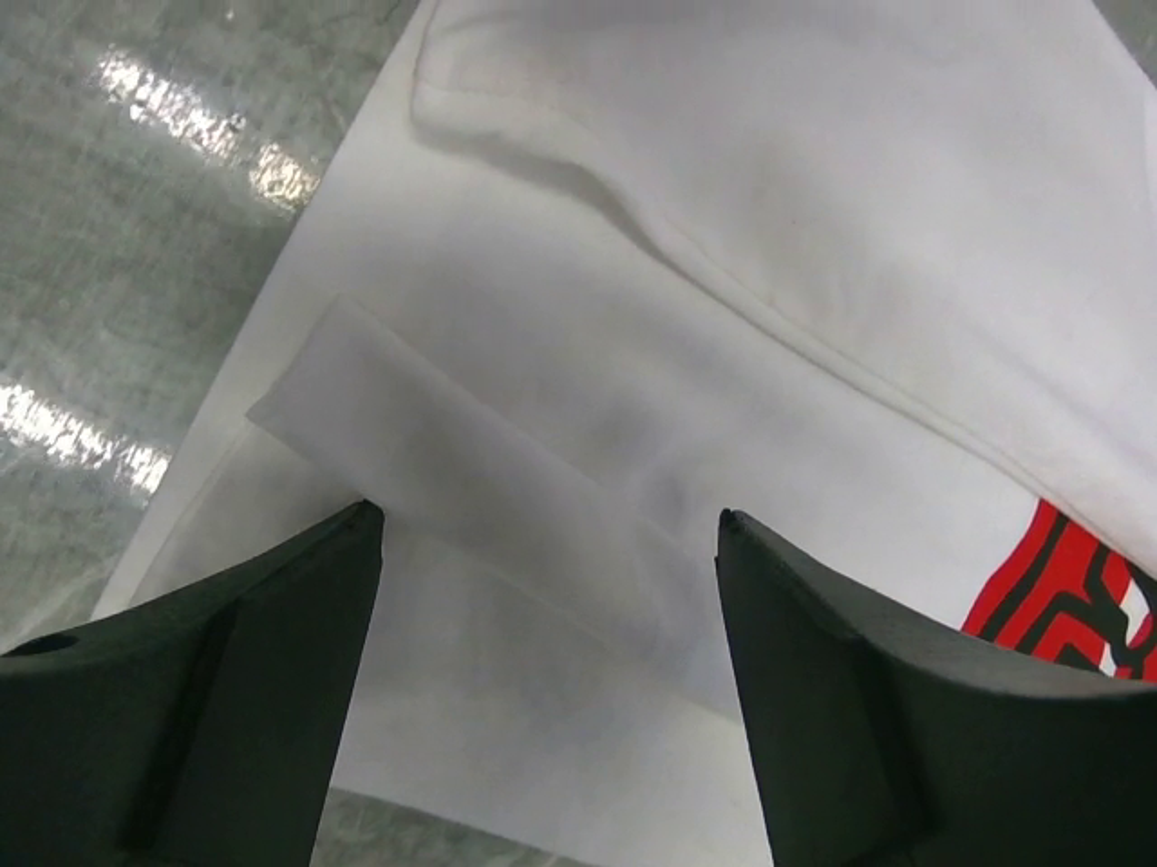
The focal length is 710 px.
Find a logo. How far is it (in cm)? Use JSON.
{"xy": [1071, 604], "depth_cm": 23.6}
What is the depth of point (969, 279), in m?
0.193
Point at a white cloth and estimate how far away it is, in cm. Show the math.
Position in the image: (528, 383)
Endpoints: (345, 786), (713, 285)
Apparent span = √((713 − 345)² + (786 − 285)²) = 622 px
Physical span ≈ 15.1 cm
Distance from the camera = focal length × physical span / apparent span = 710 × 15.1 / 622 = 17.2 cm
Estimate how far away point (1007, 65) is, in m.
0.181
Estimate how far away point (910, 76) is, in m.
0.173
